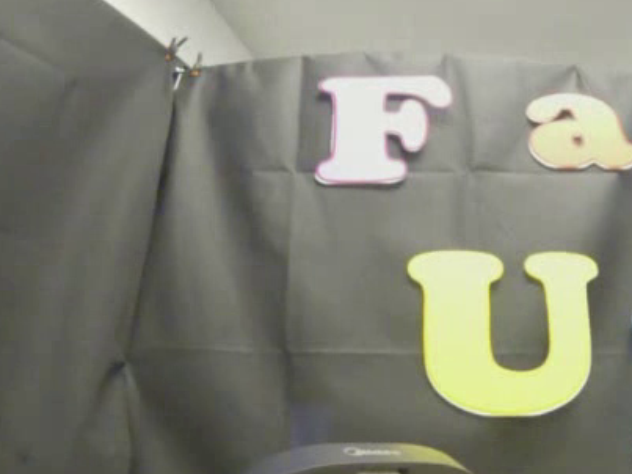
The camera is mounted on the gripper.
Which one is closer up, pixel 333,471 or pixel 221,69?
pixel 333,471

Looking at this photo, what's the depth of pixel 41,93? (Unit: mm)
865 mm

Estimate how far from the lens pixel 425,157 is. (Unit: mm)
1034 mm

